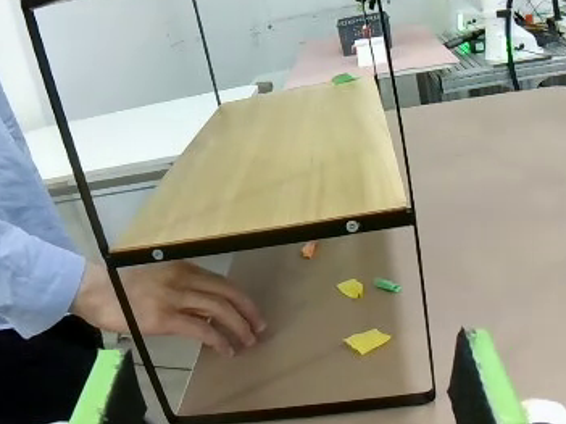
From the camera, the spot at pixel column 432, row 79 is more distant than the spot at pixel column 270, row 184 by 1.56 meters.
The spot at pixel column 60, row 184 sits 1.33 meters from the camera.
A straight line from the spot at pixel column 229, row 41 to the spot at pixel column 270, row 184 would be 3.40 meters long.
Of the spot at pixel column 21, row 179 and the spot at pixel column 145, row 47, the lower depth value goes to the spot at pixel column 21, row 179.
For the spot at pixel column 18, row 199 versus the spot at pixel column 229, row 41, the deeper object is the spot at pixel column 229, row 41.
